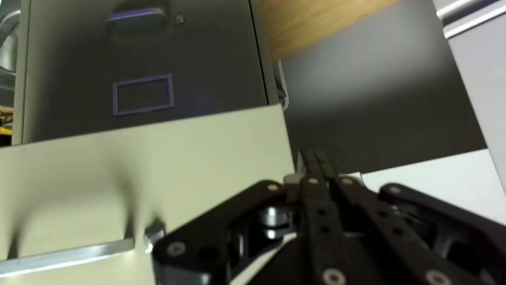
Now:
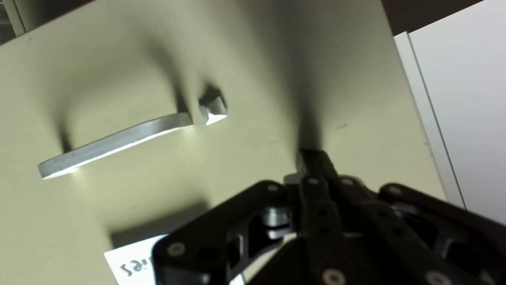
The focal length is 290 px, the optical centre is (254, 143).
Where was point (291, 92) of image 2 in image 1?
hidden
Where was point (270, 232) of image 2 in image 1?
moved
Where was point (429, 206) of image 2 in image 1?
on the gripper
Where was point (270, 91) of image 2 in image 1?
hidden
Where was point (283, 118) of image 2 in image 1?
hidden
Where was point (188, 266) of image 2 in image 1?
on the gripper
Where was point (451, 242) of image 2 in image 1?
on the gripper
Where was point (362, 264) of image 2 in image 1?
on the gripper
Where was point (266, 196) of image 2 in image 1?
on the gripper
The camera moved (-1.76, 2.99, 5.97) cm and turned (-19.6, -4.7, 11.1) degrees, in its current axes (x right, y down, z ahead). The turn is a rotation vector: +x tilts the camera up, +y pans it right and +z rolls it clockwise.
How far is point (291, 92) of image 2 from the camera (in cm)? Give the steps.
Same point in image 1: hidden, so can't triangulate
Depth by eye ≈ 16.8 cm
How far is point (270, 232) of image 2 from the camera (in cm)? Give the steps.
Same point in image 1: it moved, so can't triangulate
Depth by eye ≈ 12.3 cm
